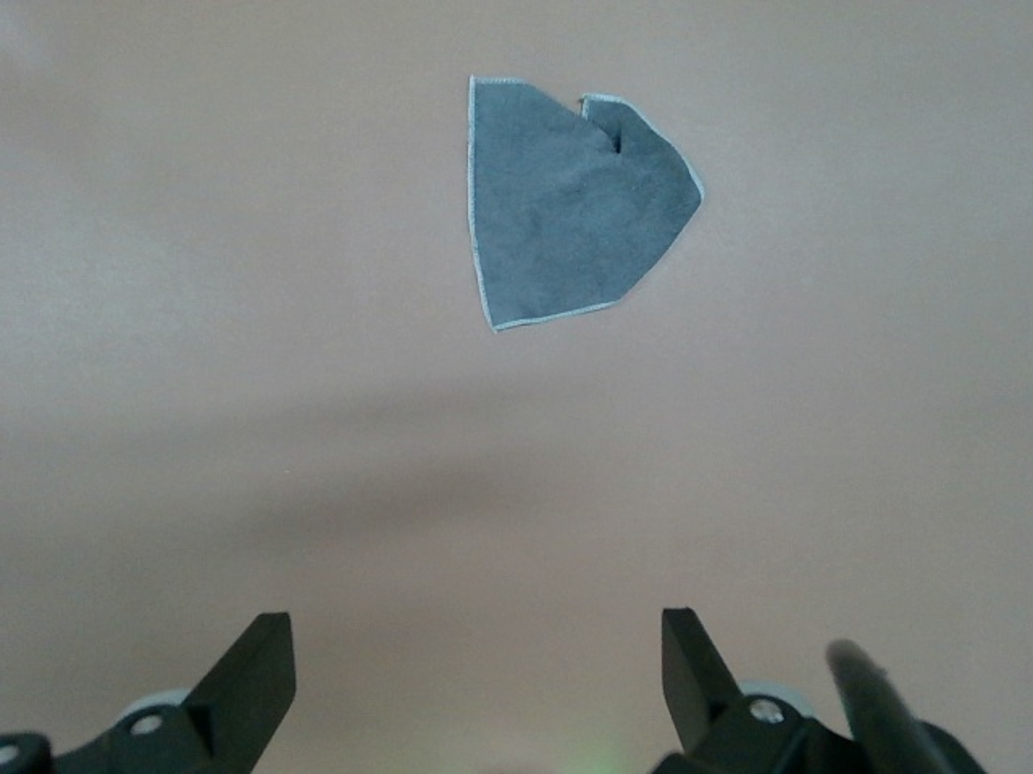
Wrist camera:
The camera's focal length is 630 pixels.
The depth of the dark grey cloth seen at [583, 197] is 23.8 inches.
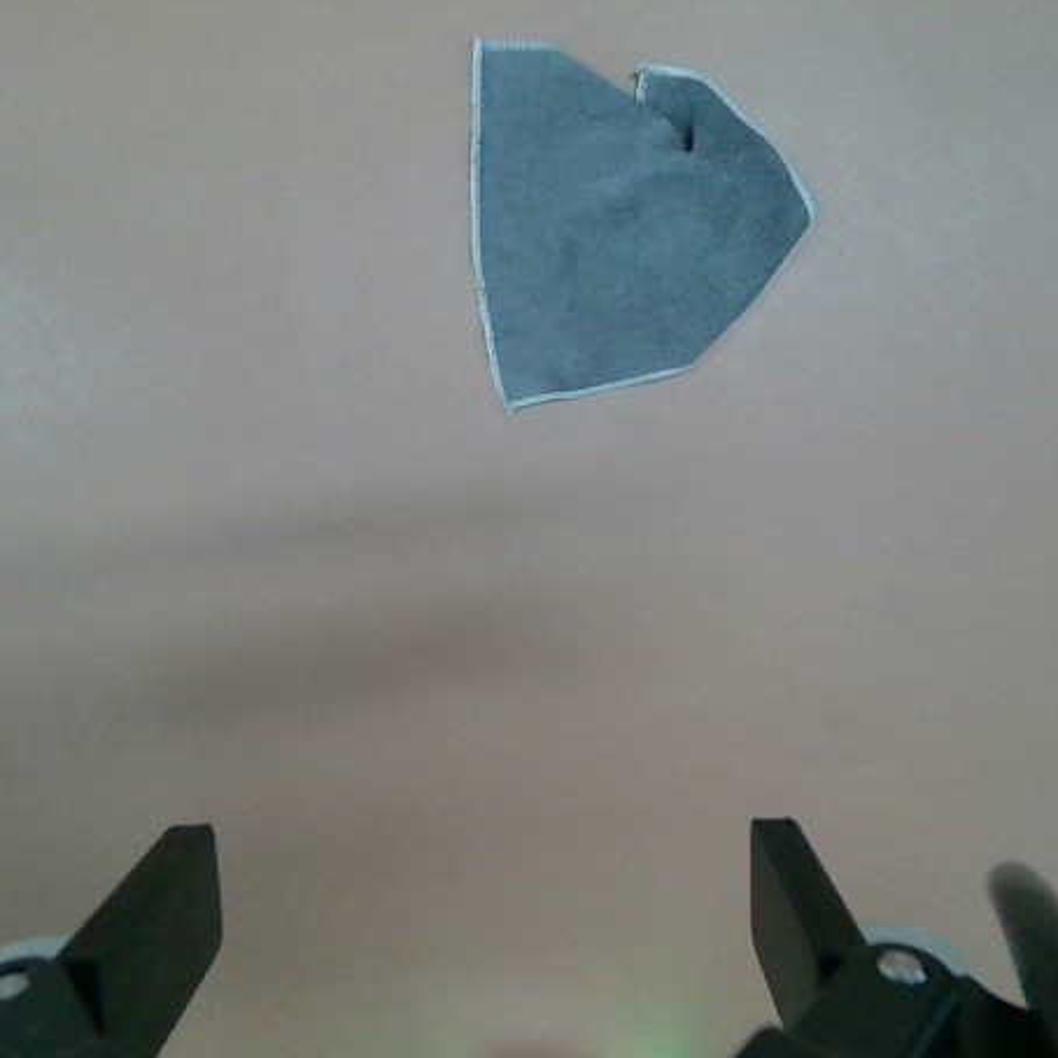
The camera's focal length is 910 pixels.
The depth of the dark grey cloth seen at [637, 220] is 23.7 inches.
